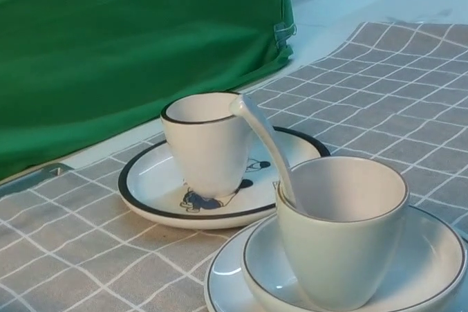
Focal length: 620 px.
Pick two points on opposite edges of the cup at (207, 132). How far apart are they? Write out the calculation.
Real size ≈ 9.3 cm
Opposite edges: (194, 95), (230, 194)
Size in the image = √((230 − 194)² + (194 − 95)²) = 105 px
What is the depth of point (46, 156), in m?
0.667
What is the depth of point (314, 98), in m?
0.750
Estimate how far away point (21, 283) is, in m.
0.469
